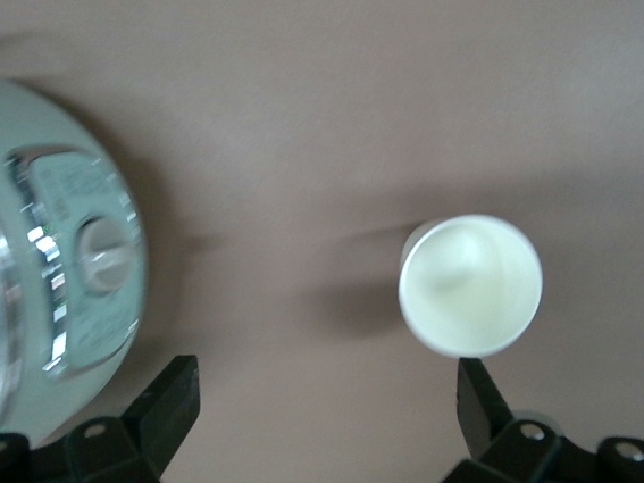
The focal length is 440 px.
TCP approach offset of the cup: 151 millimeters
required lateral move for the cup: right
